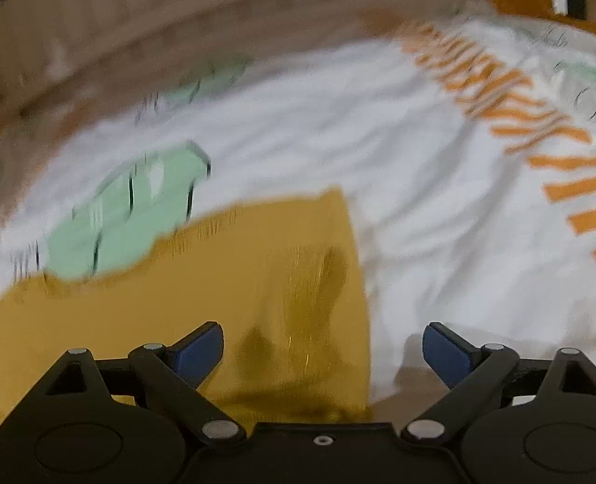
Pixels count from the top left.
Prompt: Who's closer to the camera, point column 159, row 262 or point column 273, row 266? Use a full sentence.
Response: Between point column 273, row 266 and point column 159, row 262, the nearer to the camera turns out to be point column 273, row 266.

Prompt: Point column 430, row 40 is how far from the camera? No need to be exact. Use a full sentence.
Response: The range from the camera to point column 430, row 40 is 0.49 meters.

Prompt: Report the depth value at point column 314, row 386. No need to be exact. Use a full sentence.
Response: Relative to the camera, point column 314, row 386 sits at a depth of 0.14 meters.

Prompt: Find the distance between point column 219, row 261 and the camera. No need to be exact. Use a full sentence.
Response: Along the camera's viewing axis, point column 219, row 261 is 0.22 meters out.

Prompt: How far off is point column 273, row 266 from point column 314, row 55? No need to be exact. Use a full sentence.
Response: The real-world distance between point column 314, row 55 and point column 273, row 266 is approximately 0.56 meters.

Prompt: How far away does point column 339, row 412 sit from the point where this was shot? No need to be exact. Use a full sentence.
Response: The range from the camera to point column 339, row 412 is 0.13 meters.

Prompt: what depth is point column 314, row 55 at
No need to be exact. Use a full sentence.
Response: Measured from the camera, point column 314, row 55 is 0.61 meters away.

